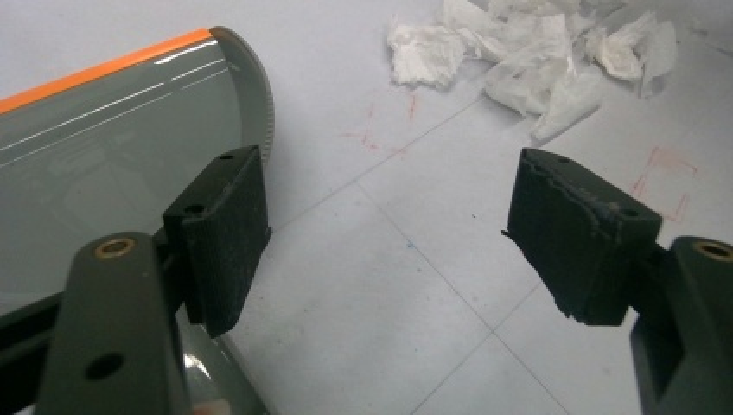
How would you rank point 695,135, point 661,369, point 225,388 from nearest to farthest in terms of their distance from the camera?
point 661,369 → point 225,388 → point 695,135

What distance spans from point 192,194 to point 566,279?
8.7 cm

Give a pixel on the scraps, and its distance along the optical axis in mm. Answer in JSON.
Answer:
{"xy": [535, 59], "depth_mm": 239}

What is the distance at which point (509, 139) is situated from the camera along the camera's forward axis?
0.21 m

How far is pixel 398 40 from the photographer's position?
0.24 metres

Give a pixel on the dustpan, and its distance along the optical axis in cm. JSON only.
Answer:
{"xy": [95, 163], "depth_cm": 17.6}

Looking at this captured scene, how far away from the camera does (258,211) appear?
0.340ft

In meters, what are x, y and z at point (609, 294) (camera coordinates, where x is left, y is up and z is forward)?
(-0.051, -0.018, 0.078)

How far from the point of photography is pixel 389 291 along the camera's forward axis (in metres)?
0.16

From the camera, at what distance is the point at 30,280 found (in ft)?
0.49

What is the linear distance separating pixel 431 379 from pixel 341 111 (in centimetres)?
14.0

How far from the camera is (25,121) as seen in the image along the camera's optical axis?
18.0cm

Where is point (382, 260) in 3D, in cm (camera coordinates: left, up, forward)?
(-0.7, -2.3, 16.7)

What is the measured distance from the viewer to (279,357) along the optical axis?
144 millimetres

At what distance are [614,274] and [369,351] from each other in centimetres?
9.7

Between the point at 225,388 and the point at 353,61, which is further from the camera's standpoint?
the point at 353,61

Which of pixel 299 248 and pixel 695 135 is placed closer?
pixel 299 248

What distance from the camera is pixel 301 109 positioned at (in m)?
0.20

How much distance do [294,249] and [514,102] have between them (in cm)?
15.3
